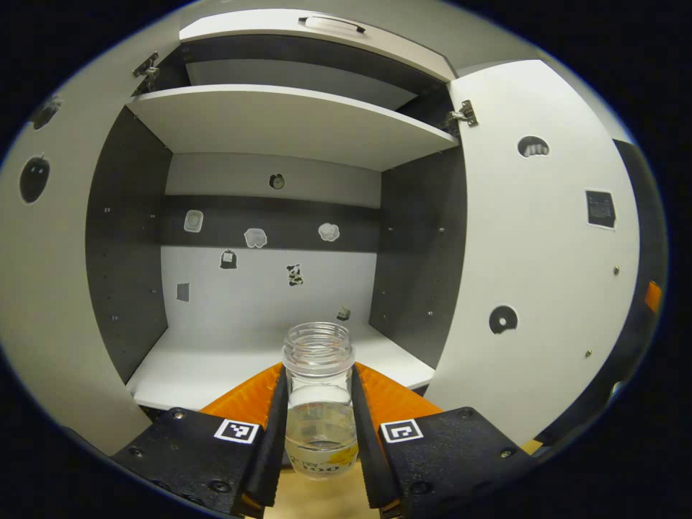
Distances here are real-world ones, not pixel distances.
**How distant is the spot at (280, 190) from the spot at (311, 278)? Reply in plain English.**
It's about 22.5 cm.

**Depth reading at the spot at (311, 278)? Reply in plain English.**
Roughly 49.3 cm from the viewpoint.

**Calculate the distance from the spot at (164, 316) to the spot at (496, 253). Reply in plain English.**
Roughly 61.0 cm.

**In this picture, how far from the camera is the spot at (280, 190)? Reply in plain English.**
Around 45.0 cm.

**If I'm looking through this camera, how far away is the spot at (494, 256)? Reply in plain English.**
It's 25.4 cm away.

